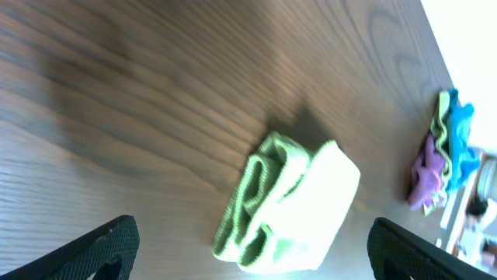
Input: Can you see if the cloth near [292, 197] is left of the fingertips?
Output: No.
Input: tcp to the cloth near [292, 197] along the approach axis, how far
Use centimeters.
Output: About 9.5 cm.
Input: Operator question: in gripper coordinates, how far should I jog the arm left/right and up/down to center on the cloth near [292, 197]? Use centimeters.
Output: Right by 3.5 cm and down by 6.1 cm.
